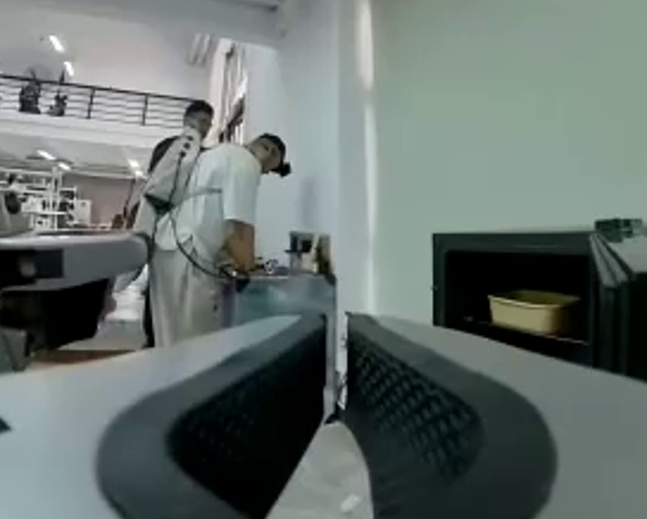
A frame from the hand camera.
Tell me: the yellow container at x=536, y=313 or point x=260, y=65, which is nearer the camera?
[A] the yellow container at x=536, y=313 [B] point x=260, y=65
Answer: A
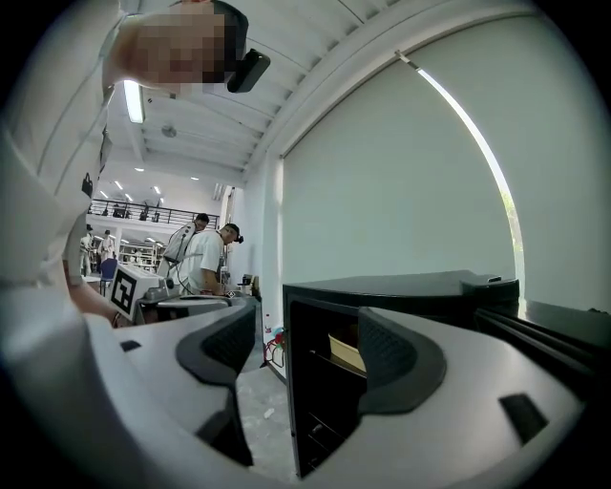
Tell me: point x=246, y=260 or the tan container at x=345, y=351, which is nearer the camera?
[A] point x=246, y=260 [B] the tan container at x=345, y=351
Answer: B
